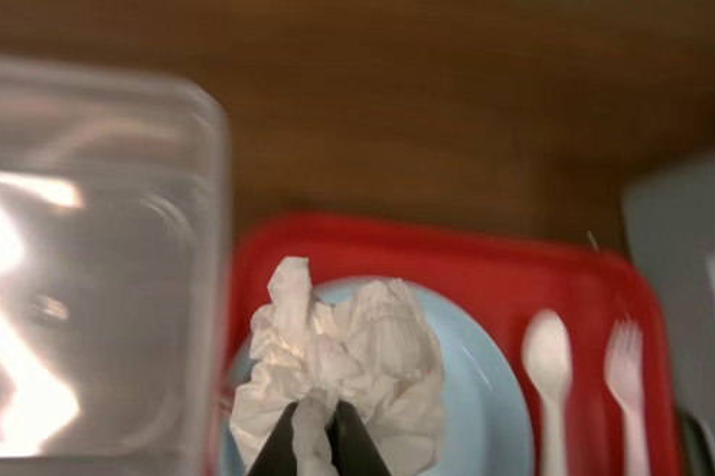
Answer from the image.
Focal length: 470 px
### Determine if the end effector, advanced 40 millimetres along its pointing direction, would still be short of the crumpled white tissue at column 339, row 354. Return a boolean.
False

